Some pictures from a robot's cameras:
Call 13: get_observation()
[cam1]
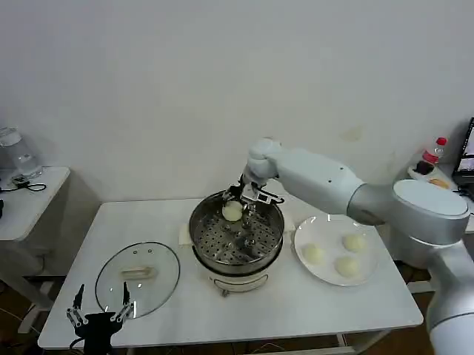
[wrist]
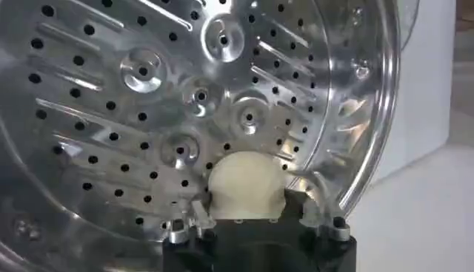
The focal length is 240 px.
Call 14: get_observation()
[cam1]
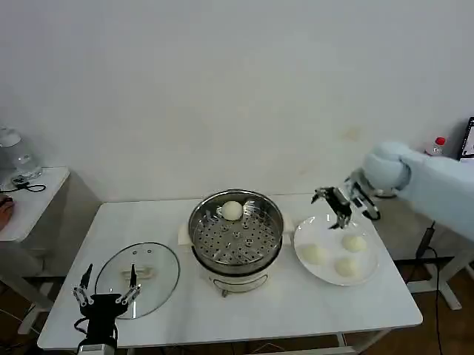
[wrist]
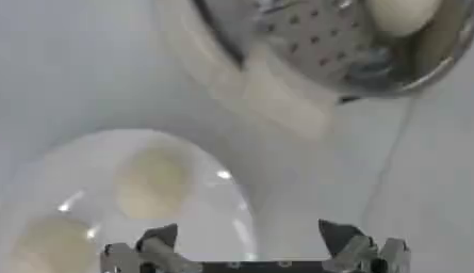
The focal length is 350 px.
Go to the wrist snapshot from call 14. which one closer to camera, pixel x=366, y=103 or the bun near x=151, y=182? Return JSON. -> {"answer": "bun near x=151, y=182"}
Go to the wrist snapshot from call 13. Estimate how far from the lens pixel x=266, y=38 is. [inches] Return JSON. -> {"answer_in": 8.8}
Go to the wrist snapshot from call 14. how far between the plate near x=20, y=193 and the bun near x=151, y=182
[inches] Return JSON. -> {"answer_in": 5.3}
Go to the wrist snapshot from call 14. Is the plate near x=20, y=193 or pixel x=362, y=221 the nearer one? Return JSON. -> {"answer": "plate near x=20, y=193"}
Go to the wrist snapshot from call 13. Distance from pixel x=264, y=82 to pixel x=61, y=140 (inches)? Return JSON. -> {"answer_in": 6.9}
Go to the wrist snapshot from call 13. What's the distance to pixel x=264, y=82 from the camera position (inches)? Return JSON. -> {"answer_in": 9.1}
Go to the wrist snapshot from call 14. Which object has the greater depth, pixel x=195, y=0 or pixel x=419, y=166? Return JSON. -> {"answer": "pixel x=419, y=166"}
